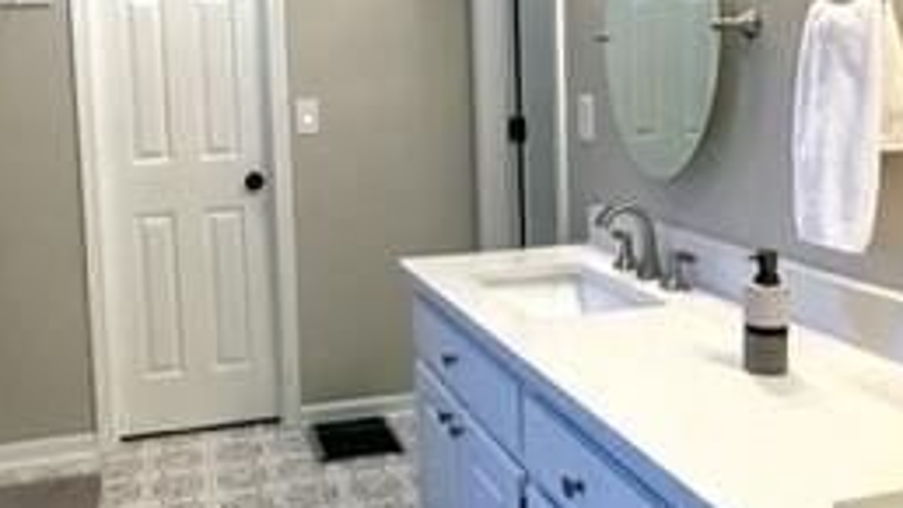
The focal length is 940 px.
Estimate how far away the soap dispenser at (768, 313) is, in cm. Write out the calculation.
Edges: (765, 248), (765, 378)
True span ≈ 21.0 cm
Span in the image = 378 - 248 = 130 px
Distance from the camera = focal length × true span / span in the image = 940 × 21.0 / 130 = 151.8 cm
